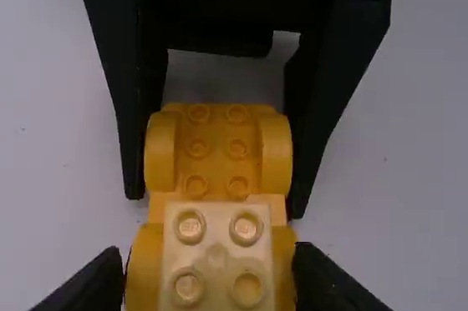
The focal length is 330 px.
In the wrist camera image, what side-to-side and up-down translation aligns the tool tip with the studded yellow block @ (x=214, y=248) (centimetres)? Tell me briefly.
Go 0.1 cm right and 0.7 cm up.
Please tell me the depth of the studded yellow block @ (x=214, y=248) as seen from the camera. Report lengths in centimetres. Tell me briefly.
The camera is 9.0 cm from the studded yellow block @ (x=214, y=248).
